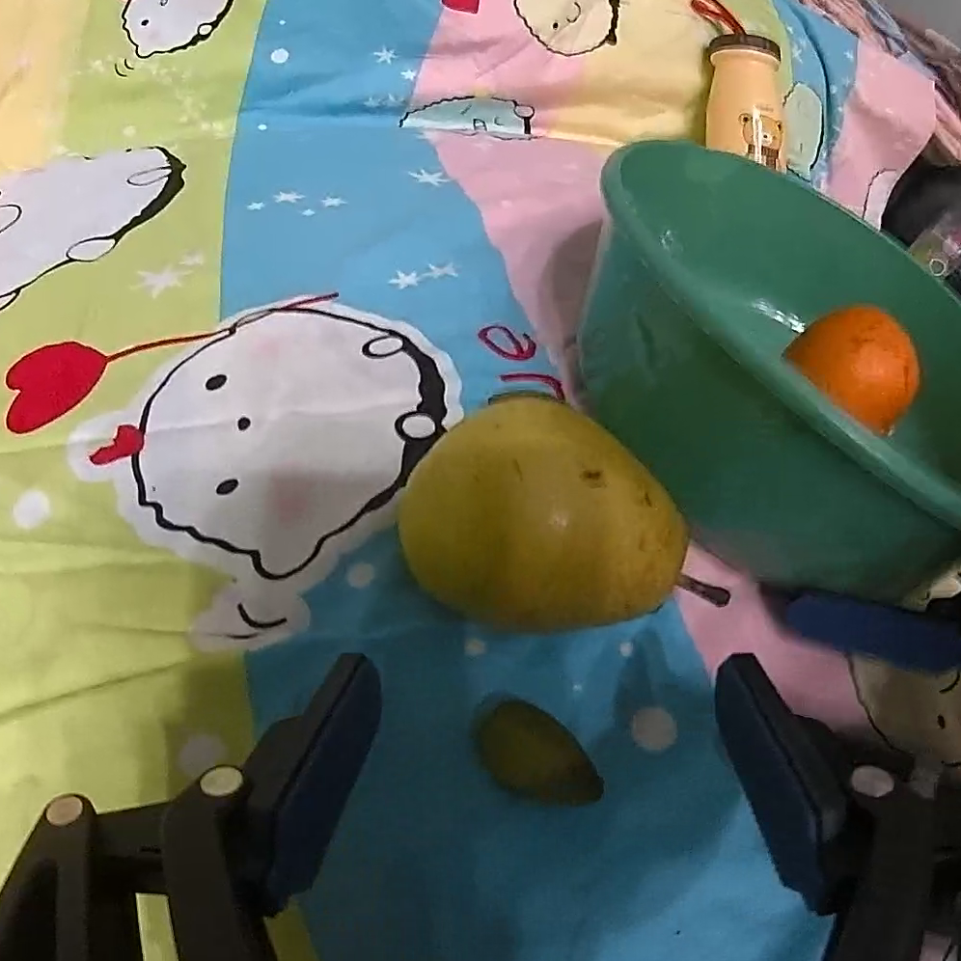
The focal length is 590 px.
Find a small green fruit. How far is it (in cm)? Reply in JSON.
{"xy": [541, 755], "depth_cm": 12.2}
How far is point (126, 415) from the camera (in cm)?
14.3
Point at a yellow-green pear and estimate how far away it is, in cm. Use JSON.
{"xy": [541, 523], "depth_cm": 11.7}
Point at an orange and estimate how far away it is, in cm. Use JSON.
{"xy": [860, 364], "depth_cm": 18.5}
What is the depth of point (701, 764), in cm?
14.3
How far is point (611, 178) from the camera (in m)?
0.16
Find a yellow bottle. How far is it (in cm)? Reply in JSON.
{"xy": [744, 98], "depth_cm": 37.4}
